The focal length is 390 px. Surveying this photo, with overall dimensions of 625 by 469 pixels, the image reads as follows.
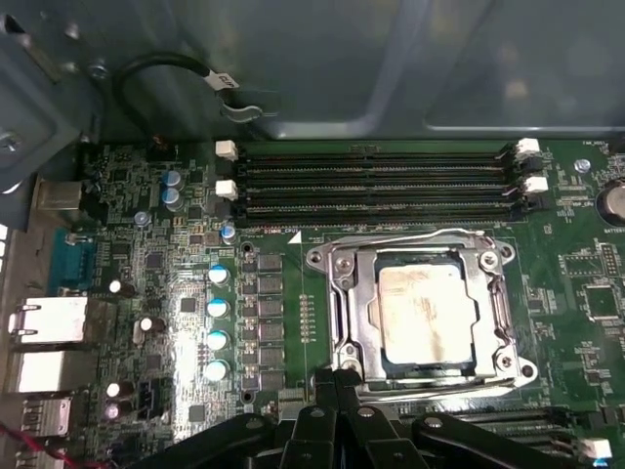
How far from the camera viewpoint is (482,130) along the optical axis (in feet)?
0.661

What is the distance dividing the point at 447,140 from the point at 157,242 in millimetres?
156

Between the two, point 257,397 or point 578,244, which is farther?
point 578,244

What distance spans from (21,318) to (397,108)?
178 millimetres

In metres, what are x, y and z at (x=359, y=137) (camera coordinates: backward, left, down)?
(-0.203, -0.026, -0.053)

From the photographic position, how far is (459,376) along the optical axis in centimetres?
16.9

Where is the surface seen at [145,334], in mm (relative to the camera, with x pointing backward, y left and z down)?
(-170, 72, 42)

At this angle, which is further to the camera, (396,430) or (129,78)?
(129,78)

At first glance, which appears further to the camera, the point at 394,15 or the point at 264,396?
the point at 264,396

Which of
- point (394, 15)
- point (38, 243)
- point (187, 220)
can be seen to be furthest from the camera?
point (187, 220)

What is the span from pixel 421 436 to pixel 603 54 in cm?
16.0

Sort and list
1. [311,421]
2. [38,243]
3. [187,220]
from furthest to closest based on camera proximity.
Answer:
[187,220], [38,243], [311,421]

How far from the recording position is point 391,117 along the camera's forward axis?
0.189 metres

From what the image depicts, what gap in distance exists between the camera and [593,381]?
0.576 feet

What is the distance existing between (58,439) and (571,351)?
22.2cm

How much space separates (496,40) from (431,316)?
113 mm

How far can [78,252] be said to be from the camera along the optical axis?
0.169 meters

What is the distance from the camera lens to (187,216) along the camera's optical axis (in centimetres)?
18.5

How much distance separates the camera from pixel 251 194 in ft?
0.609

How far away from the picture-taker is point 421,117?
19.0cm

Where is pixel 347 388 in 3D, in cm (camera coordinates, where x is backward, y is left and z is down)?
(-13.7, -1.3, 5.3)

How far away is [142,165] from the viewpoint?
192 mm

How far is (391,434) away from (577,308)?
139mm
